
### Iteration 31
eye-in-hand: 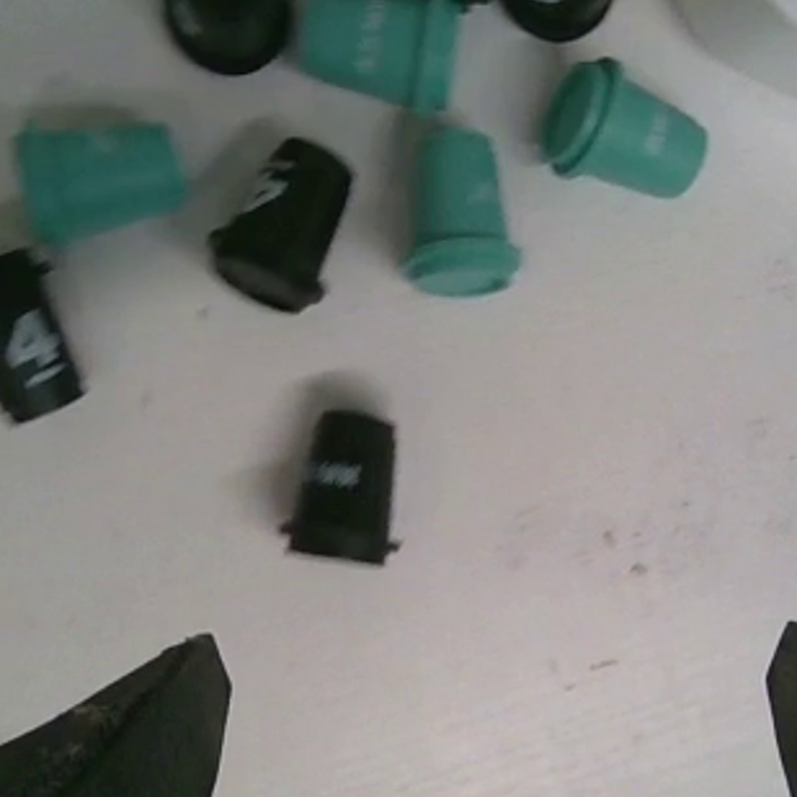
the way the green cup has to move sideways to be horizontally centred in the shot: left.

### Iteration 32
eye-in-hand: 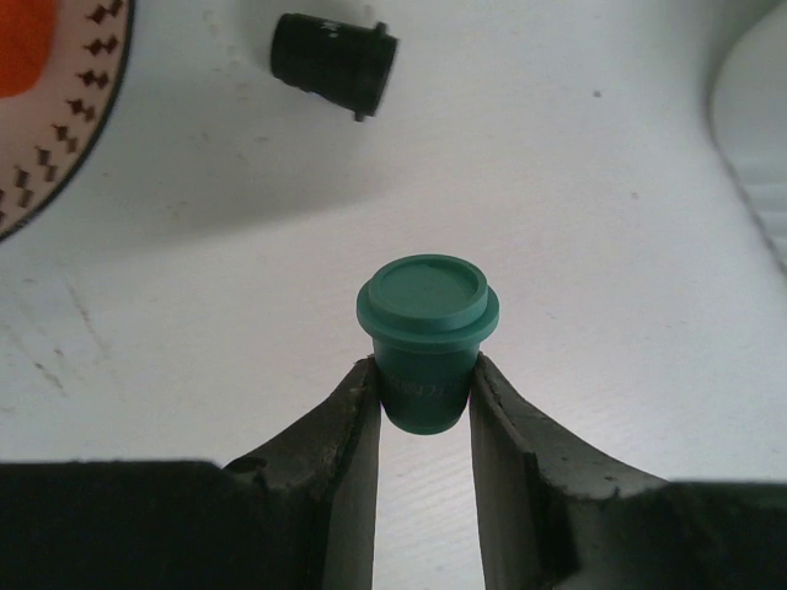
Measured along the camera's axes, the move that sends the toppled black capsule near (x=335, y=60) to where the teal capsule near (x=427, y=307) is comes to 29 millimeters right, 85 millimeters down and 49 millimeters back.
